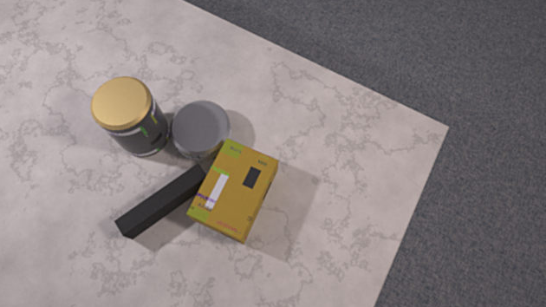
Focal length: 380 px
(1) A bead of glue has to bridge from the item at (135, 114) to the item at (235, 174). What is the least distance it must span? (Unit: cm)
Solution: 8.7 cm.
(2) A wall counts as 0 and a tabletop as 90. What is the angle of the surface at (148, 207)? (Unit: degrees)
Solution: 90°.
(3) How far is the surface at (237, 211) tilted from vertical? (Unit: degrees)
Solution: 90°.
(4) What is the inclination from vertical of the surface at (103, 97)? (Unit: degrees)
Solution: 90°.
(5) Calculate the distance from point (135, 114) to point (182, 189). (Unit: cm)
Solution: 11.3 cm.
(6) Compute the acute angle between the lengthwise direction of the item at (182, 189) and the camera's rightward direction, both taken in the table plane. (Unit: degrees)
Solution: 38°.
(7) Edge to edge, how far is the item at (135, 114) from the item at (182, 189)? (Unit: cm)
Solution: 6.1 cm.
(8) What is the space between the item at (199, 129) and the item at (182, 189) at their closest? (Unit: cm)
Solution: 1.3 cm.
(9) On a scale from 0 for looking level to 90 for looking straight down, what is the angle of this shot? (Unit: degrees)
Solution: 71°.
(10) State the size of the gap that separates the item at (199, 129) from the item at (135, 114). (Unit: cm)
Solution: 0.6 cm.
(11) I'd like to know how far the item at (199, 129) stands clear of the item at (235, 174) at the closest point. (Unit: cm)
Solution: 0.4 cm.
